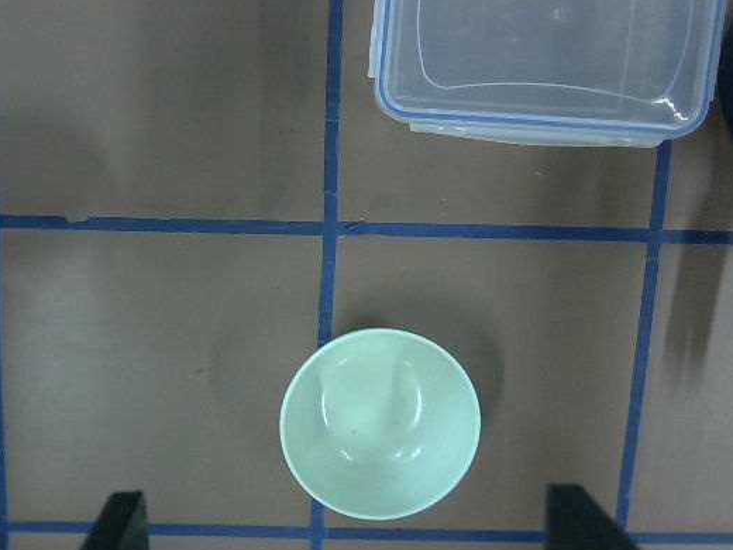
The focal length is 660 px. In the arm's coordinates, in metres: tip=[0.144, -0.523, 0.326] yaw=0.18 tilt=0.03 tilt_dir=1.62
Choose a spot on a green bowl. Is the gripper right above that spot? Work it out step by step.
Green bowl: pixel (379, 428)
Going straight down, the gripper lands at: (309, 309)
Error right in the picture ~ 0.051 m
Error up in the picture ~ -0.092 m
Picture right, in the arm's axes = (cos(yaw), sin(yaw)) = (cos(0.18), sin(0.18)) = (0.984, 0.179)
Picture up, in the arm's axes = (-sin(yaw), cos(yaw)) = (-0.179, 0.984)
Move = error right * picture right + error up * picture up = 0.051 * (0.984, 0.179) + (-0.092) * (-0.179, 0.984) = (0.067, -0.081) m
Target = tip + move = (0.144, -0.523) + (0.067, -0.081) = (0.211, -0.604) m
Distance to move = sqrt(0.067**2 + (-0.081)**2) = 0.105 m
Lined up (within 0.02 m)? 0.105 >= 0.02, so no
